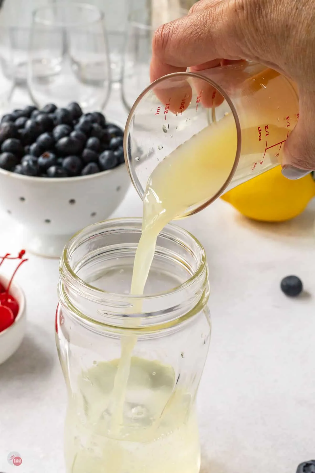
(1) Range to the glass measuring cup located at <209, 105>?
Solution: From the lens, the glass measuring cup located at <209, 105> is about 16.9 inches away.
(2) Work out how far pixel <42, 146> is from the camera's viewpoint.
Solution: The z-distance from the camera to pixel <42, 146> is 23.7 inches.
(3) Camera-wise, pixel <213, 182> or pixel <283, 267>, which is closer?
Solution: In this photo, of pixel <213, 182> and pixel <283, 267>, the one closer to the camera is pixel <213, 182>.
